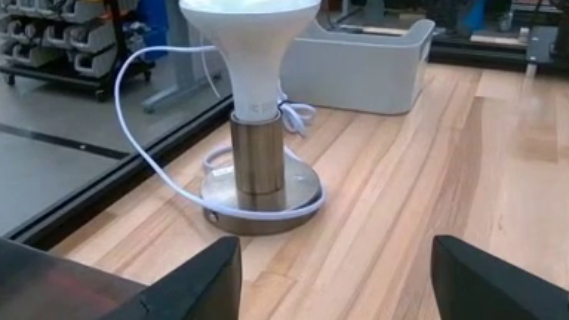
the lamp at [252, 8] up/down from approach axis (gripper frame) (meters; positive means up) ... +0.053
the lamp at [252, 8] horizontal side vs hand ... left
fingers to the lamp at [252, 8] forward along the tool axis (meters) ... 0.213
